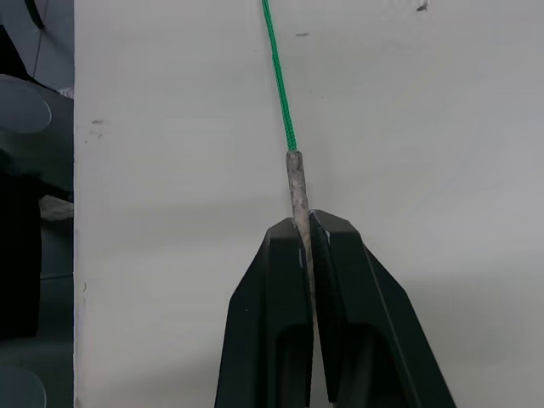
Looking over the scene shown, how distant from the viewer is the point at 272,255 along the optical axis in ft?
0.233

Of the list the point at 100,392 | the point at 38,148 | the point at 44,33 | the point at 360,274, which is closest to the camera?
the point at 360,274

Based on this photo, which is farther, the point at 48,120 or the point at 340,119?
the point at 48,120

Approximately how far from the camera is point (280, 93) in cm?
12.6

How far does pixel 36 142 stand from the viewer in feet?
1.066

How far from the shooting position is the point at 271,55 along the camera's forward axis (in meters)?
0.134

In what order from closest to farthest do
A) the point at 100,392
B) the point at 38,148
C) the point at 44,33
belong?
1. the point at 100,392
2. the point at 38,148
3. the point at 44,33

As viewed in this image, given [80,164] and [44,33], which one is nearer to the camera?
[80,164]

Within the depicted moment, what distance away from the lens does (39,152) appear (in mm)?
328

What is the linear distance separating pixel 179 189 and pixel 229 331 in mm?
70

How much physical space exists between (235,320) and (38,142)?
13.91 inches

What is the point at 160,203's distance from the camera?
120 mm

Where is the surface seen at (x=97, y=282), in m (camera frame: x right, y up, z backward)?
(-0.059, -0.027, -0.111)

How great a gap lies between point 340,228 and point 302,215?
0.051ft

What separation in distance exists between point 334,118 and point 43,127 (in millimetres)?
326

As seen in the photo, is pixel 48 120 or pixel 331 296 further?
pixel 48 120

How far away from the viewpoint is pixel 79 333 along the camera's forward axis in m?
0.102

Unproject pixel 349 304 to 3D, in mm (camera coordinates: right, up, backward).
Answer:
(14, -19, -61)

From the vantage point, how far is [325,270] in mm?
74

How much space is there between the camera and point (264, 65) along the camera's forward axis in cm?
13.2

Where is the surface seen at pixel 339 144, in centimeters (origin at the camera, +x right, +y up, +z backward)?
(2.4, 2.0, -12.1)

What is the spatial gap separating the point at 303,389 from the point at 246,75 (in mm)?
110
